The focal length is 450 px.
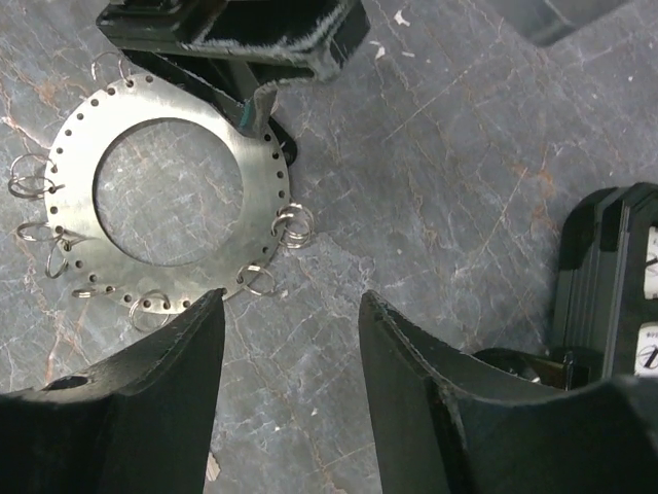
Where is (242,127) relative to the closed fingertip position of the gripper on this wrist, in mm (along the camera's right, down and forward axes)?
(-28, -74, 58)

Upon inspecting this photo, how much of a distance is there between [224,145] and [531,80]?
0.20 m

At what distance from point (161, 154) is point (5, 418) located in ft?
0.77

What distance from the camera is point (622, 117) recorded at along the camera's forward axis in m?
0.30

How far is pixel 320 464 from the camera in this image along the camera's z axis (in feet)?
0.87

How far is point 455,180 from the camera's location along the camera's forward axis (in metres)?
0.28

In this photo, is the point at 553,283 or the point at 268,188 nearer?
the point at 268,188

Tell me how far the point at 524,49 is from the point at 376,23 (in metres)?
0.10

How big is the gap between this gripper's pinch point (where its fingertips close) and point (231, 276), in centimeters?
11.5

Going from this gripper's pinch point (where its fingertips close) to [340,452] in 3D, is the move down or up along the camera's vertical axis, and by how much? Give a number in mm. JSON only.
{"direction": "down", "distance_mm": 106}

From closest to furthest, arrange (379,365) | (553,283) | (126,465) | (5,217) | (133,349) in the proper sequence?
(126,465), (133,349), (379,365), (5,217), (553,283)

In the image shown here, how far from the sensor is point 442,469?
6.6 cm

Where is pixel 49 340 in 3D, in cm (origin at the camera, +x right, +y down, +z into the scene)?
(-16.0, 5.3, 24.2)

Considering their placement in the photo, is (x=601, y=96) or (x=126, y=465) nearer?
(x=126, y=465)

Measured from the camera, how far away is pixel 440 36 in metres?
0.28

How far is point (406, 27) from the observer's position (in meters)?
0.28

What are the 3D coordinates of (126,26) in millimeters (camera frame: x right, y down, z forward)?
(-66, -73, 141)

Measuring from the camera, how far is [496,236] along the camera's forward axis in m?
0.28

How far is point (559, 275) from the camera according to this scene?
269mm

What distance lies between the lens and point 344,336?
0.27 meters

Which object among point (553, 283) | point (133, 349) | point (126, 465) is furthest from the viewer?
point (553, 283)

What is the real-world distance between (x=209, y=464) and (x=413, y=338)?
206 mm

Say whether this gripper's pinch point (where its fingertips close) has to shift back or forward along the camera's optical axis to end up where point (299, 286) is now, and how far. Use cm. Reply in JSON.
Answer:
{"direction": "forward", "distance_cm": 11.6}

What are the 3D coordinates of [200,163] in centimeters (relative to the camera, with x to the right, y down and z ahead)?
(-7.6, -4.9, 25.7)

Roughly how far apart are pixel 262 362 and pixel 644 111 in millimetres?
291

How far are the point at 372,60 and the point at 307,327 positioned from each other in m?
0.17

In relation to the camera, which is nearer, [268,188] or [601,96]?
[268,188]
